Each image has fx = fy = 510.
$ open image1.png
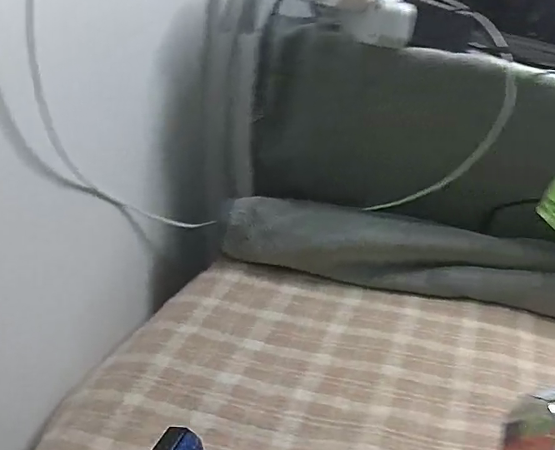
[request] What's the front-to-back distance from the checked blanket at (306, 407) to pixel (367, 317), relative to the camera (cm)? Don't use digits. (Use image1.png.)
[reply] nine centimetres
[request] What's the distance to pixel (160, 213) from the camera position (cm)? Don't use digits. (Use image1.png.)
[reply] forty-six centimetres
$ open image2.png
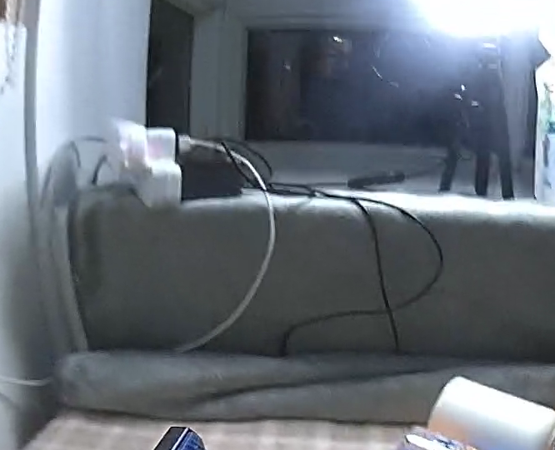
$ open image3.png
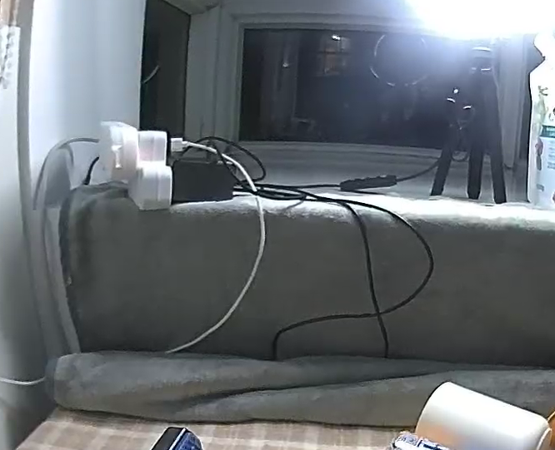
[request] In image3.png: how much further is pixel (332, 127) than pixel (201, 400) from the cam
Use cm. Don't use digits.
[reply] eighty centimetres
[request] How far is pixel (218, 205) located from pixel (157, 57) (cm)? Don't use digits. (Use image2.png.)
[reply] sixty-nine centimetres
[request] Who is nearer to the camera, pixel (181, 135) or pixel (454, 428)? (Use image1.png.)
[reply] pixel (454, 428)
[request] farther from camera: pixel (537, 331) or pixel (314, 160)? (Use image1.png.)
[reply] pixel (314, 160)
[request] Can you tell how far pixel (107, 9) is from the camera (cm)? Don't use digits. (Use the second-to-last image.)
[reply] sixty-four centimetres
